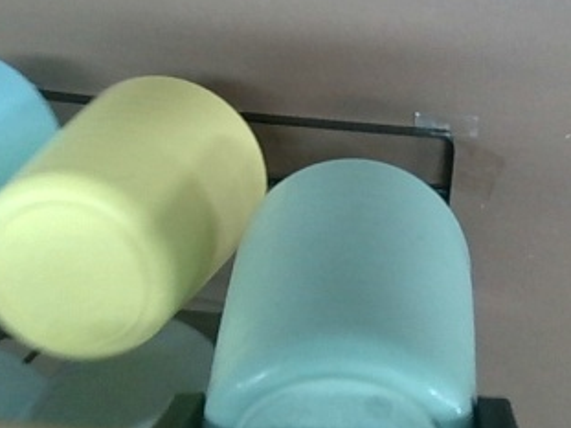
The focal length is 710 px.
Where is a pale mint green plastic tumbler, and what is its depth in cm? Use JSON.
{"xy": [340, 390], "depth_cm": 13.5}
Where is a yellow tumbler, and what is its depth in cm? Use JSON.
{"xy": [127, 212], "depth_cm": 18.7}
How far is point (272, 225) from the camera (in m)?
0.19
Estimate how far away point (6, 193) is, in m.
0.18
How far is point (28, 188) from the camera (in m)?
0.18
